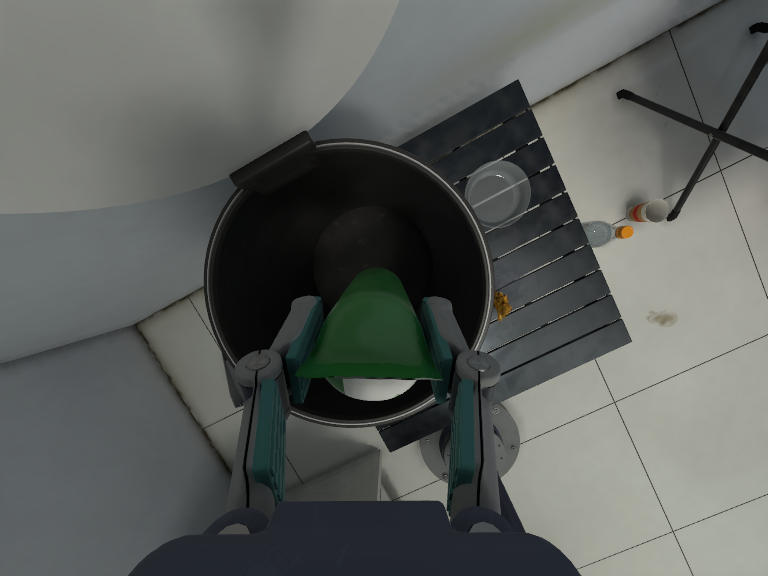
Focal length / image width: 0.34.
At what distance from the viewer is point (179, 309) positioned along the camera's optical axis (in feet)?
3.452

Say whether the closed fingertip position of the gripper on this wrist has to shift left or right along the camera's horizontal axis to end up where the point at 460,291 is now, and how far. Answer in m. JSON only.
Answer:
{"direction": "right", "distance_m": 0.093}

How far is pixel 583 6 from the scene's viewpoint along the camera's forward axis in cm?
45.7

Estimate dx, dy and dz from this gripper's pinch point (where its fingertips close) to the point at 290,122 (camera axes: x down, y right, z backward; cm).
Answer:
(-13.4, -5.8, -6.2)

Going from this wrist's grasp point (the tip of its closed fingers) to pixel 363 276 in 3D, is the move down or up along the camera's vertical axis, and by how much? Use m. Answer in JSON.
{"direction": "up", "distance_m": 0.029}

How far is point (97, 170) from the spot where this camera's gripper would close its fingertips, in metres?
0.169

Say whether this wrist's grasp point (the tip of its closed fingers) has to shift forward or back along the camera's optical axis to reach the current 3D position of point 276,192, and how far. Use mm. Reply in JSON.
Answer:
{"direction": "forward", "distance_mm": 142}

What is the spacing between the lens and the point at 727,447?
3.494 feet

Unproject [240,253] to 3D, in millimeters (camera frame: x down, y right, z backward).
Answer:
(-34, -142, -285)

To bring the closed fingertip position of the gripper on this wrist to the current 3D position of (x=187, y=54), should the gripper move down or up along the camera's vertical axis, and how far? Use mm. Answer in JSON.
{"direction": "up", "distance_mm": 117}

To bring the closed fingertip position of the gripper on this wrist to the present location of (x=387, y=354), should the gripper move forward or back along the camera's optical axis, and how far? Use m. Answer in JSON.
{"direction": "back", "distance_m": 0.019}

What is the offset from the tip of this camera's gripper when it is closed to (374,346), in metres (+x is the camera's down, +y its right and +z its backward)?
(0.003, 0.002, 0.017)

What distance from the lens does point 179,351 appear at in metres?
1.074

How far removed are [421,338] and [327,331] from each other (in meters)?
0.040

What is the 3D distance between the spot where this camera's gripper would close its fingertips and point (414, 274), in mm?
432

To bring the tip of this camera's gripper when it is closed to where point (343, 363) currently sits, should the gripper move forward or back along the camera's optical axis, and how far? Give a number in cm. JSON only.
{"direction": "back", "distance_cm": 2.4}

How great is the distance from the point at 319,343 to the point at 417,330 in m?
0.042

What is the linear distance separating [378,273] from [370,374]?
11.4cm

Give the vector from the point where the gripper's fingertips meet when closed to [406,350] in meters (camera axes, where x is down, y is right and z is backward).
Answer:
(0.005, 0.015, 0.017)

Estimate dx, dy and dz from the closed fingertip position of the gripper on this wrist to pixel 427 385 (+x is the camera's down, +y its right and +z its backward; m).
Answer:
(0.072, 0.047, -0.140)
